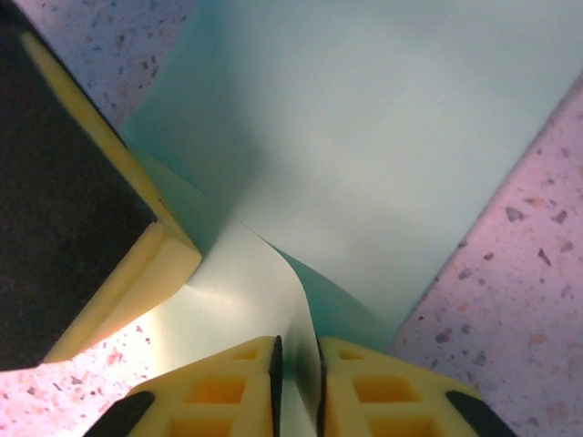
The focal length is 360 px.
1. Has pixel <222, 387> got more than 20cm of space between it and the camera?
nope
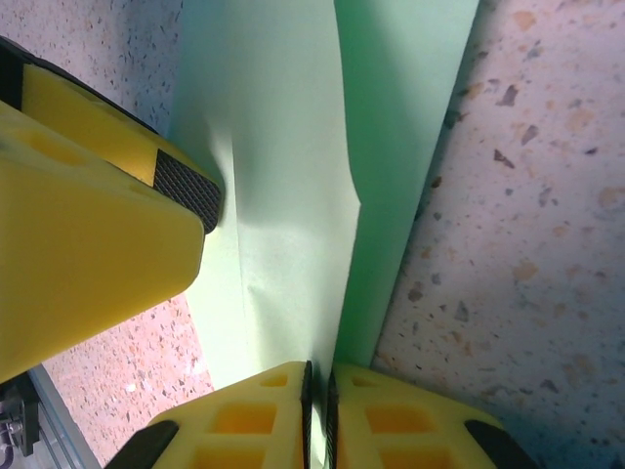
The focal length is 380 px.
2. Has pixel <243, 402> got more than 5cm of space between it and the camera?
yep
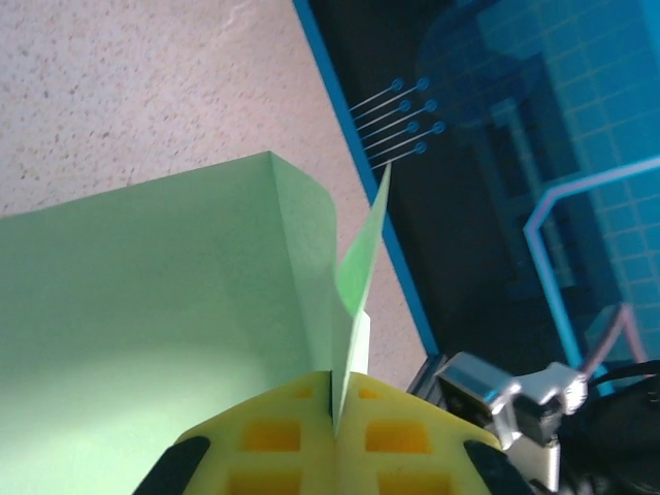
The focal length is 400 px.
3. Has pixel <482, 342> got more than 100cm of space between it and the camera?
nope
